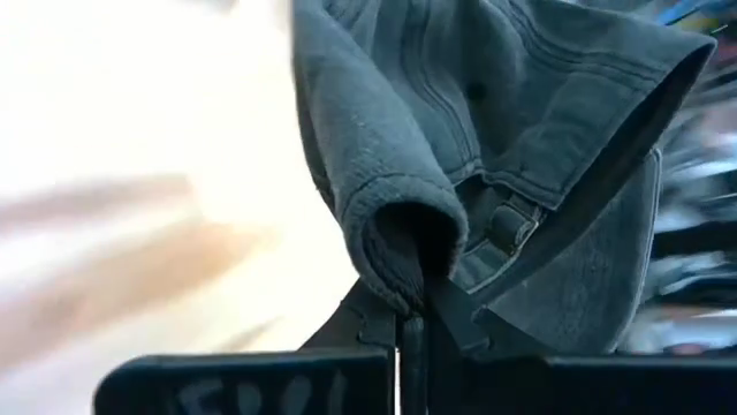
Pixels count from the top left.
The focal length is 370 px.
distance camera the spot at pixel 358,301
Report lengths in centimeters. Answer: Roughly 7.8 cm
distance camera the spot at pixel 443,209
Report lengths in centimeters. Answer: Roughly 8.2 cm
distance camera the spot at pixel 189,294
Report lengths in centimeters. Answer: Roughly 24.6 cm
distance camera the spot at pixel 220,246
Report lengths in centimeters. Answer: Roughly 26.5 cm
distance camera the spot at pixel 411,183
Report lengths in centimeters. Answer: Roughly 8.1 cm
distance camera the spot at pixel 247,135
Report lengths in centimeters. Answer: Roughly 29.2 cm
